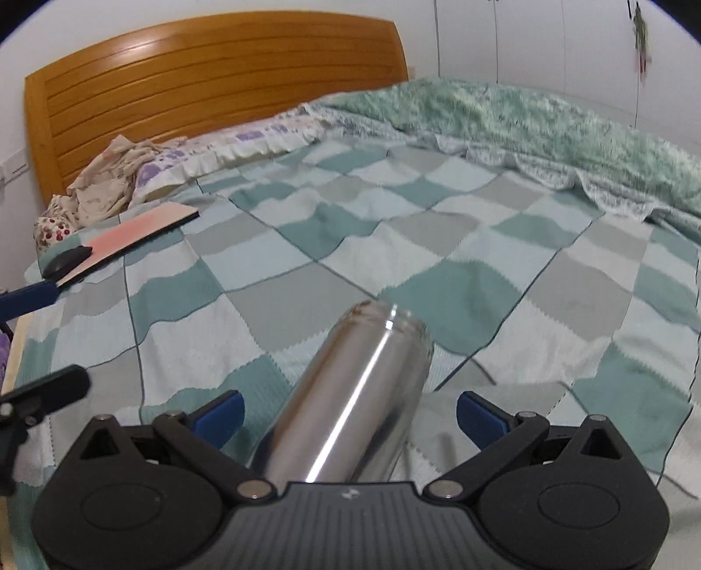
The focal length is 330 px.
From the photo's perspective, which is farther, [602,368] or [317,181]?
[317,181]

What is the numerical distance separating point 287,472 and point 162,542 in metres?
0.081

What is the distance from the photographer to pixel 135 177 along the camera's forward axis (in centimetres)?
64.7

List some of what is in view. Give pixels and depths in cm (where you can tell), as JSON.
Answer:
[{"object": "wooden headboard", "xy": [210, 75], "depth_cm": 88.9}, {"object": "rumpled green quilt", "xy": [548, 127], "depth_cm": 60.8}, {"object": "pillow", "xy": [228, 145], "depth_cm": 71.8}, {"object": "checked bedspread", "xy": [351, 246], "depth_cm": 35.9}, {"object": "black mouse", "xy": [68, 261]}, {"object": "shiny steel cup", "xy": [351, 395], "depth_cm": 14.1}]

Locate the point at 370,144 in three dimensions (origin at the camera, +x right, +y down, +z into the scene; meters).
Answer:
(0.040, -0.387, 0.659)

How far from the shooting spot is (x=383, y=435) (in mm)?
138

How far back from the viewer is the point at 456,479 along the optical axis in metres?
0.061

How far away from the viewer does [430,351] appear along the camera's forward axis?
180mm

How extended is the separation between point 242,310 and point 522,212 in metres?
0.405

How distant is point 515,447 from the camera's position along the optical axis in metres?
0.070

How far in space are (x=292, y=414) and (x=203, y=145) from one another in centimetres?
82.7

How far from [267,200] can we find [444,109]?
621 mm

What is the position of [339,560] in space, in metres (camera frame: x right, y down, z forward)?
(-0.002, 0.039, 0.042)

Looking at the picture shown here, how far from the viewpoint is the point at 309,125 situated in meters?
0.827

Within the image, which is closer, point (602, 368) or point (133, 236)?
point (602, 368)

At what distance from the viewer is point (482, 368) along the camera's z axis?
204mm

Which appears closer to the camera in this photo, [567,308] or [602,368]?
[602,368]

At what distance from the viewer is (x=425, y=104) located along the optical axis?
0.808 meters
